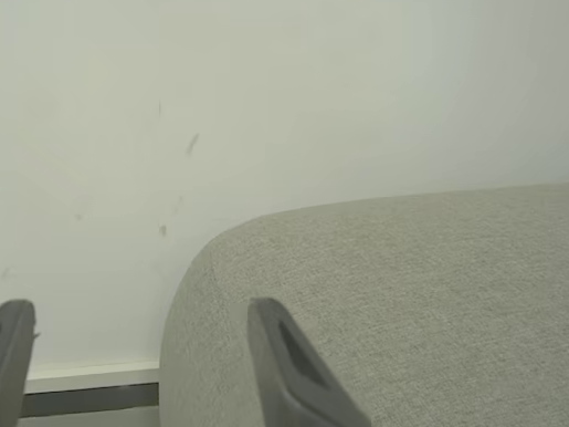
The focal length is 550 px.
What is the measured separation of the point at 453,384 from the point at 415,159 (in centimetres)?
38.8

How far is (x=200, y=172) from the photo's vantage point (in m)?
0.548

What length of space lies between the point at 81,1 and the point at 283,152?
0.233 meters

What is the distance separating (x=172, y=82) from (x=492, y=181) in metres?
0.359

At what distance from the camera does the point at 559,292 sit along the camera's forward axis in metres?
0.315

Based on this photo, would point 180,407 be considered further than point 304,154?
No

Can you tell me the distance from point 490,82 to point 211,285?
14.94 inches

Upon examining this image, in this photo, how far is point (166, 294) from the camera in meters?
0.588

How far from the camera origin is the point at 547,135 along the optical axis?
644 mm

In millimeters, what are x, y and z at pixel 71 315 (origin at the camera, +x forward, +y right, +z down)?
(564, -237, 113)

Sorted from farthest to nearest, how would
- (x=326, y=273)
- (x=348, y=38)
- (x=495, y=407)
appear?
(x=348, y=38)
(x=326, y=273)
(x=495, y=407)

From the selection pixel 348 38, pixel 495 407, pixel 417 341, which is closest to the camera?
pixel 495 407

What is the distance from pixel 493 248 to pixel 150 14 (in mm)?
332

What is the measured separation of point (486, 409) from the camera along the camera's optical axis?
23.8 cm

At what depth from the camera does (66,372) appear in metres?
0.586

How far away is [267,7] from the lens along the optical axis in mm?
509

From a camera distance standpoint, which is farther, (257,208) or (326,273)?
(257,208)

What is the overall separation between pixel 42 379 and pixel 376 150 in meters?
0.450

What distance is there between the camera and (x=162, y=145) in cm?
52.6

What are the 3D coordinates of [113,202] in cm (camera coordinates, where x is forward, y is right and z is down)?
(53.1, -17.1, -1.3)

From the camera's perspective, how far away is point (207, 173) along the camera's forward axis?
550 mm

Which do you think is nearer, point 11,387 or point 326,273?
point 11,387

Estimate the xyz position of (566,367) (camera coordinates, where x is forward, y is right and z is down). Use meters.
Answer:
(0.262, 0.125, 0.070)
